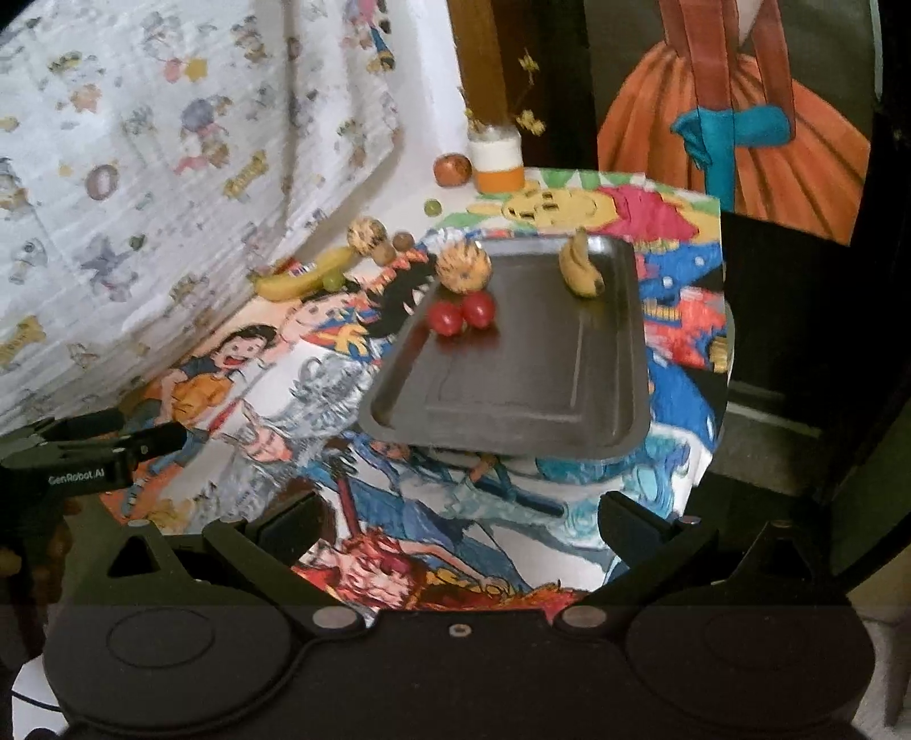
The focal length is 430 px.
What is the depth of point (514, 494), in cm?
25.9
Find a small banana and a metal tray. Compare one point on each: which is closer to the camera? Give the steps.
Small banana: at (583, 278), depth ≈ 36.5 cm
Metal tray: at (555, 381), depth ≈ 31.8 cm
Compare the depths: 31.8 < 36.5
Closer: metal tray
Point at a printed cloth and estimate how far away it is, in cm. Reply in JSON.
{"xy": [422, 527], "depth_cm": 25.0}
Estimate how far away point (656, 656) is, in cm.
4.3
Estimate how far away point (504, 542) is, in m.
0.237
